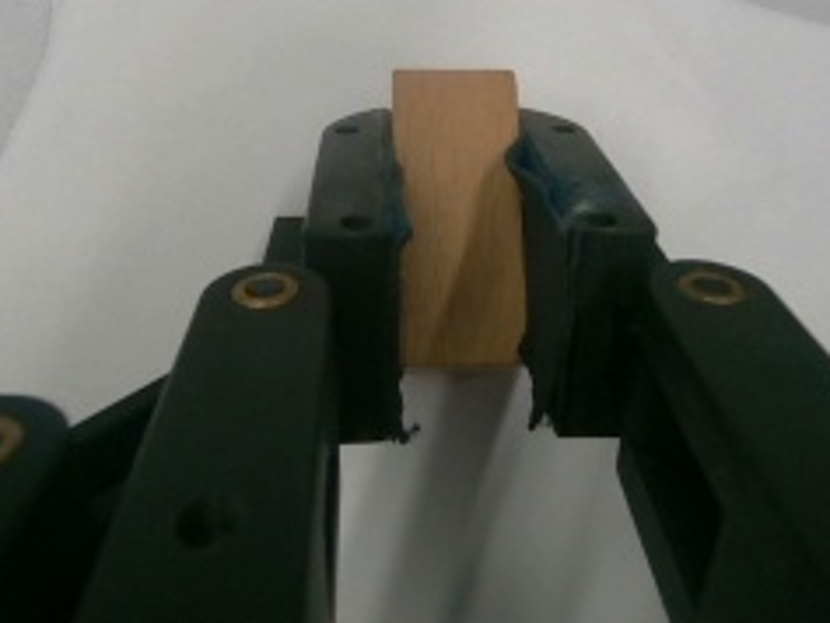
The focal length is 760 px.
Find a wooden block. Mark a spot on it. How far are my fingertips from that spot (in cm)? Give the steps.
Where the fingertips would meet: pixel (443, 195), depth ~ 10.8 cm
Wooden block: pixel (453, 103), depth ~ 10.2 cm
Ahead = object depth - fingertip depth = 10.2 - 10.8 = -0.6 cm
Right of the fingertips ~ 0.1 cm
Down from the fingertips ~ -1.2 cm
Straight-line distance = sqrt(ahead**2 + right**2 + down**2) = sqrt((-0.6)**2 + 0.1**2 + (-1.2)**2) = 1.3 cm
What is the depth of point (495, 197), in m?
0.10
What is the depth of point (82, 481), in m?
0.07
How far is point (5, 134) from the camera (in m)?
0.12
